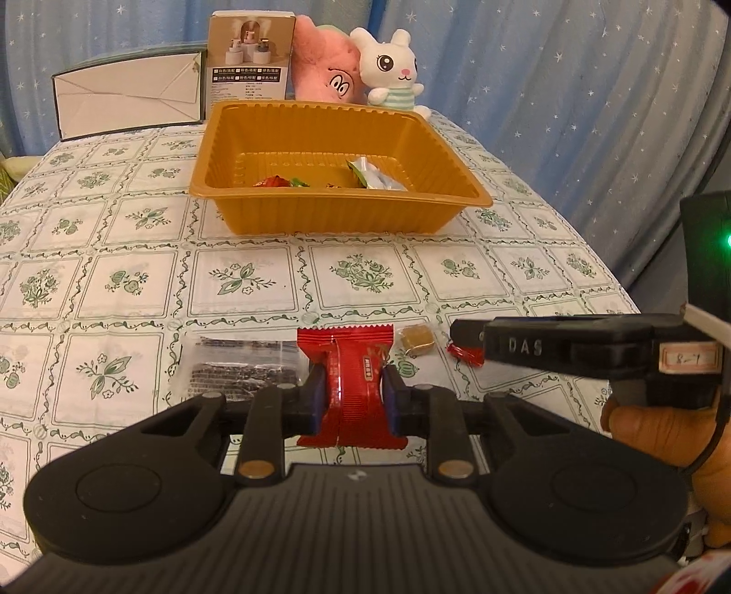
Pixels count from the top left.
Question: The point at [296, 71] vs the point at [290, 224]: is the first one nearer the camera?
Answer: No.

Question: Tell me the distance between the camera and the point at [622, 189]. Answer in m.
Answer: 0.844

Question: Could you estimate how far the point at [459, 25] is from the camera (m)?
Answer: 0.590

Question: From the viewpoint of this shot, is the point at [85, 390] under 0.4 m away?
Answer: Yes.

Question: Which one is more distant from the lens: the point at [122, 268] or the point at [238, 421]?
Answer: point at [122, 268]

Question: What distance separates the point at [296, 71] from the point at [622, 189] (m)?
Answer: 1.052

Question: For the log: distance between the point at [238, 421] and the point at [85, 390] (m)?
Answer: 0.169

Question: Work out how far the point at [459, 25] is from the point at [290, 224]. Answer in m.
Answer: 0.695

